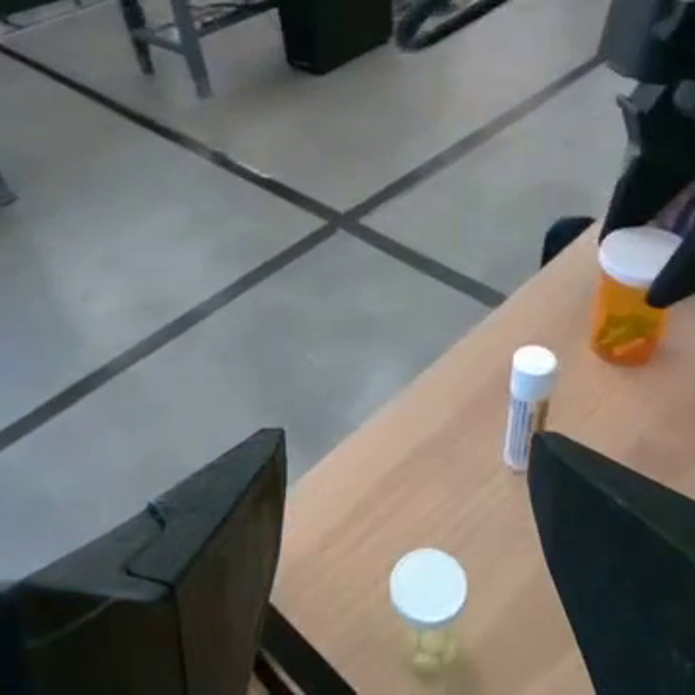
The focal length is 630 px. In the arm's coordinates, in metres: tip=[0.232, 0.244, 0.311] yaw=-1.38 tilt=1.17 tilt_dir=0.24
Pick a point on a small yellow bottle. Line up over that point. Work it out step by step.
Small yellow bottle: pixel (429, 607)
Where the gripper would land: below the picture
Offset right in the picture ≈ -0.002 m
Offset up in the picture ≈ 0.028 m
Picture right, in the arm's axes = (cos(yaw), sin(yaw)) = (cos(-1.38), sin(-1.38)) = (0.190, -0.982)
Picture up, in the arm's axes = (-sin(yaw), cos(yaw)) = (0.982, 0.190)
Move = offset right × picture right + offset up × picture up = -0.002 × (0.190, -0.982) + 0.028 × (0.982, 0.190) = (0.027, 0.007) m
Target = tip + move = (0.232, 0.244) + (0.027, 0.007) = (0.259, 0.251) m
Length of the move = √(0.027² + 0.007²) = 0.028 m
Lined up to begin with (within 0.02 m)? 0.028 ≥ 0.02, so no
